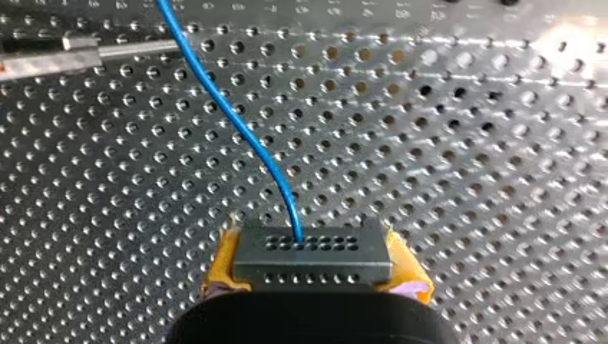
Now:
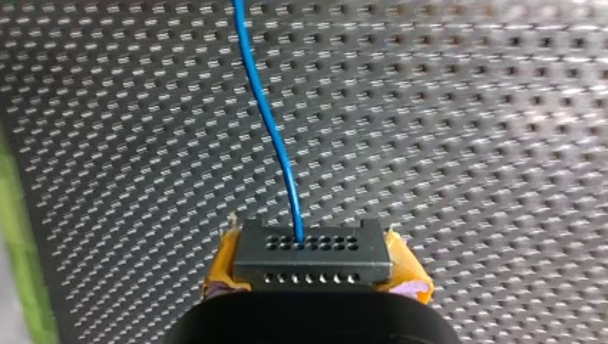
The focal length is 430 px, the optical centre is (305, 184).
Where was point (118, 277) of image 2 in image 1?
out of view
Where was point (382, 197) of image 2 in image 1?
hidden
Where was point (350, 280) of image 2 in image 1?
moved
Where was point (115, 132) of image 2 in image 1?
out of view
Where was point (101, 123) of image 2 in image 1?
out of view
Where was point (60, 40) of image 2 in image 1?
out of view
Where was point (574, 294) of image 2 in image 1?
out of view
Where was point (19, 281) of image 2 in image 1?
out of view
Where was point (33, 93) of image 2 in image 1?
out of view
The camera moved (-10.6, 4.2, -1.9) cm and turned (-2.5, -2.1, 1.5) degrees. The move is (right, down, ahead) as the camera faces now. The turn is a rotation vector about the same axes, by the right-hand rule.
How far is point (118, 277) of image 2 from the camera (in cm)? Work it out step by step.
In image 1: out of view, so can't triangulate
Depth ≈ 46.6 cm
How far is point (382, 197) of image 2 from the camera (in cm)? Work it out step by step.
In image 1: hidden, so can't triangulate
Depth ≈ 36.3 cm
